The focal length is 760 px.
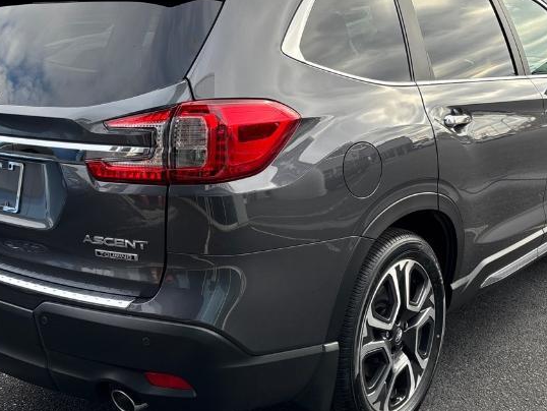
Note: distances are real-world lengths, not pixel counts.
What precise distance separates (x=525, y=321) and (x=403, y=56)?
1.79 metres

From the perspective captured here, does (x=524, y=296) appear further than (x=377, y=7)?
Yes

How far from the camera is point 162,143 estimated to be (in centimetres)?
223

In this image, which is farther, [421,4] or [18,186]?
[421,4]

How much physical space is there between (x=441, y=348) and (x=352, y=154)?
1.22 meters

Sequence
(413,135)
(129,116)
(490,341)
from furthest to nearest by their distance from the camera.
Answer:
(490,341) → (413,135) → (129,116)

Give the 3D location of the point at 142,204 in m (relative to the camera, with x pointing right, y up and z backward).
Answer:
(-0.39, 0.00, -2.27)

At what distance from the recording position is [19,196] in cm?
250

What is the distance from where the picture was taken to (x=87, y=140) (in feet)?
7.56

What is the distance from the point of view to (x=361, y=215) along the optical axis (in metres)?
2.61

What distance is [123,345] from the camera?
2309mm

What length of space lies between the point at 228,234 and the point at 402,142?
86 centimetres

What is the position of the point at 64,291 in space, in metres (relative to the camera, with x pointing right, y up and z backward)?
(-0.66, -0.27, -2.40)

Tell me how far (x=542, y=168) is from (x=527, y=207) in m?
0.23

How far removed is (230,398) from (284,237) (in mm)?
529

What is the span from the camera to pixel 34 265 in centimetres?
249

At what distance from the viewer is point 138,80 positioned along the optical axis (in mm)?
2327

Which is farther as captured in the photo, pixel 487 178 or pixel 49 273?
pixel 487 178

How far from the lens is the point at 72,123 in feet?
7.66

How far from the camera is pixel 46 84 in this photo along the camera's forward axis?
2.48m

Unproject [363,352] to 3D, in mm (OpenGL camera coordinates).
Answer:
(320, -525, -2792)

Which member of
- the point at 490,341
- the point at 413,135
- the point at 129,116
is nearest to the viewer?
the point at 129,116

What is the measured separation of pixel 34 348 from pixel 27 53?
1.01 meters
